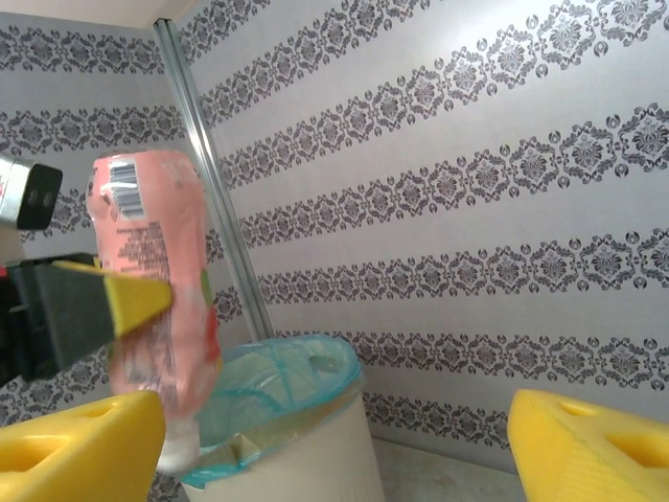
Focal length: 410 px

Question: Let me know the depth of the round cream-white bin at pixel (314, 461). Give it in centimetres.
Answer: 43.6

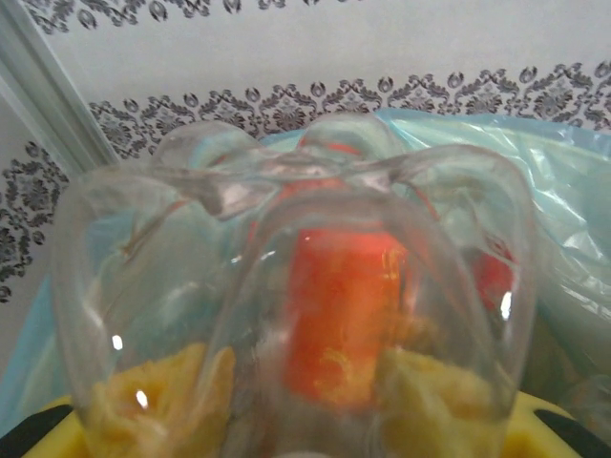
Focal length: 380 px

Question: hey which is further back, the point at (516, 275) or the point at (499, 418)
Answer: point at (516, 275)

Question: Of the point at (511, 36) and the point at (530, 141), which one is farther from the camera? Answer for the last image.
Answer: point at (511, 36)

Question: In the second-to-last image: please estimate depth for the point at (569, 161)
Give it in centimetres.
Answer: 49.1

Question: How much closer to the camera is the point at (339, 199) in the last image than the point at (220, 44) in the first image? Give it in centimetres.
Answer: 58.7

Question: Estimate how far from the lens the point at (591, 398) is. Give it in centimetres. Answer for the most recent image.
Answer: 19.9

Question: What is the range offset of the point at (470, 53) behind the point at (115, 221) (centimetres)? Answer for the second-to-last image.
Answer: 27.9

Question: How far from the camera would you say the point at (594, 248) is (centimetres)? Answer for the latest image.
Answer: 17.5

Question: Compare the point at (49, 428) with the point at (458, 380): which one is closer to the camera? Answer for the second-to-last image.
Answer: point at (49, 428)

